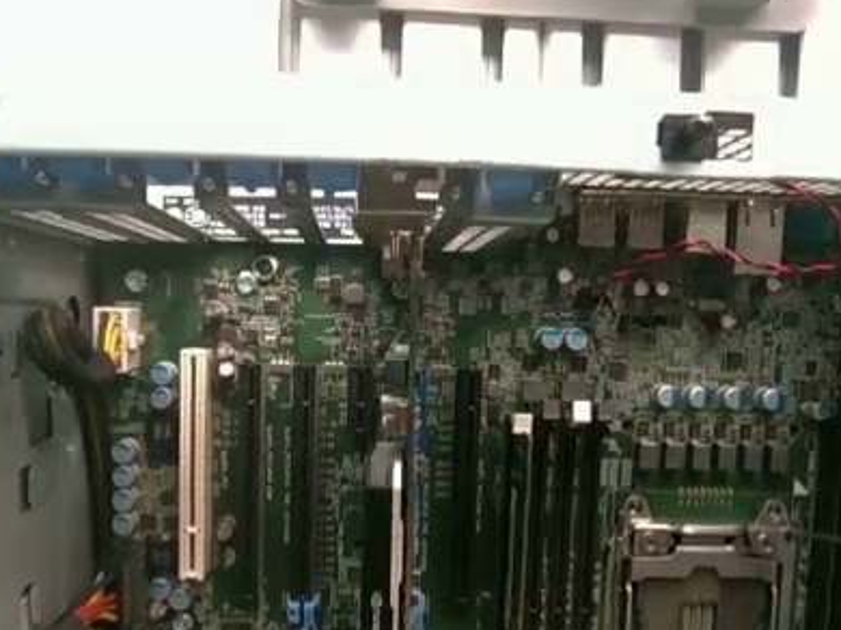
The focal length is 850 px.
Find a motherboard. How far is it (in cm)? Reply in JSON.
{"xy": [535, 464], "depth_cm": 32.4}
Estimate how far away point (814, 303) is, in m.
0.327
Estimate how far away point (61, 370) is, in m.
0.259
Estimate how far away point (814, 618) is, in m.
0.339
